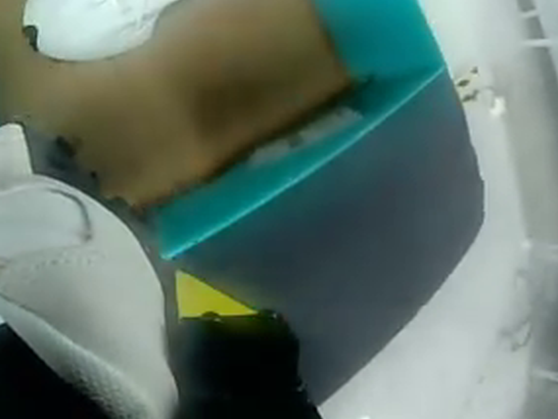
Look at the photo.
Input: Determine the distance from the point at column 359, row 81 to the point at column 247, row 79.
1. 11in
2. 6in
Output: 2
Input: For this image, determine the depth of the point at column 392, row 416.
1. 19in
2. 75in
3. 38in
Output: 2
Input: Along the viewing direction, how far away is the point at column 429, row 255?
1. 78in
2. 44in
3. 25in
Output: 3
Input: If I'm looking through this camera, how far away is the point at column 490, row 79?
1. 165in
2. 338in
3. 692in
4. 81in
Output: 4
